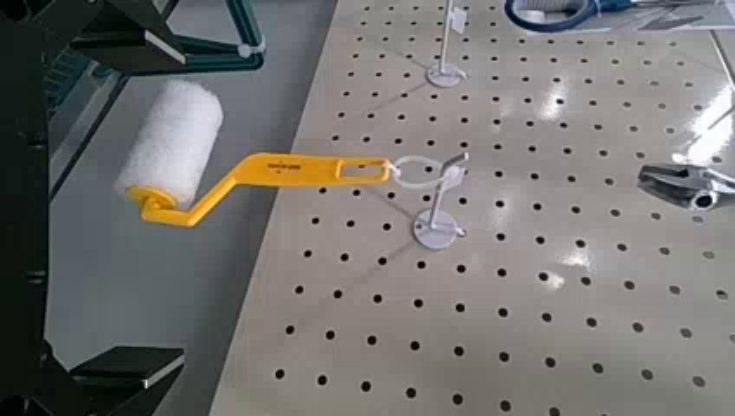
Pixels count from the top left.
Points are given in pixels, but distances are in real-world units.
The distance separating the spot at (222, 281) and the spot at (273, 373) is roughly 10.8 cm.
Checking the spot at (236, 191) against the spot at (273, 373), the one with less depth is the spot at (273, 373).
The distance from the camera to the spot at (316, 104) is 36.9 cm.
Between the spot at (80, 170) and the spot at (222, 281), the lens is nearest to the spot at (222, 281).
The photo places the spot at (356, 97) at a depth of 36.9 cm.
